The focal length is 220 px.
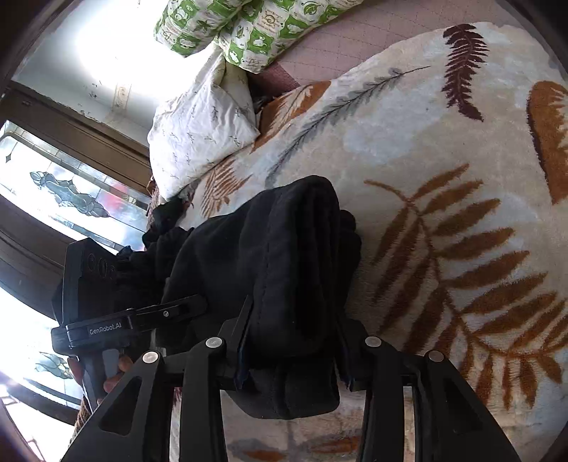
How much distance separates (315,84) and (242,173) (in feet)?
0.664

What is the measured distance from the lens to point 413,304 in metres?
0.107

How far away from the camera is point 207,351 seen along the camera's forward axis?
6.9 cm

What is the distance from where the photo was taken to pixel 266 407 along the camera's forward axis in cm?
8.9

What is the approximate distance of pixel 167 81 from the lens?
601 millimetres

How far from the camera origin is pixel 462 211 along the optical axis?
10.1cm

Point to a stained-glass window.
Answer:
(71, 198)

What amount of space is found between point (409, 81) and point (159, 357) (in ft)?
0.988

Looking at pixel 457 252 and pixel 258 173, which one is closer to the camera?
pixel 457 252

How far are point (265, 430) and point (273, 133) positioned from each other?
381mm

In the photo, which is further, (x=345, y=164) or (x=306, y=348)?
(x=345, y=164)

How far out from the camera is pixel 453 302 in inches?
3.54

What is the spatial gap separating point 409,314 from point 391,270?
0.030 m

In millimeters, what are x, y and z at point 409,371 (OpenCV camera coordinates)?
(45, 48, 62)

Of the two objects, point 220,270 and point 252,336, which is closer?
point 252,336

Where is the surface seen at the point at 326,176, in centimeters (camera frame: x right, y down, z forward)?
(3.5, -6.3, 19.6)

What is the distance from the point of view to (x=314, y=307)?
83 millimetres

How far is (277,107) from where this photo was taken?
32.9 cm
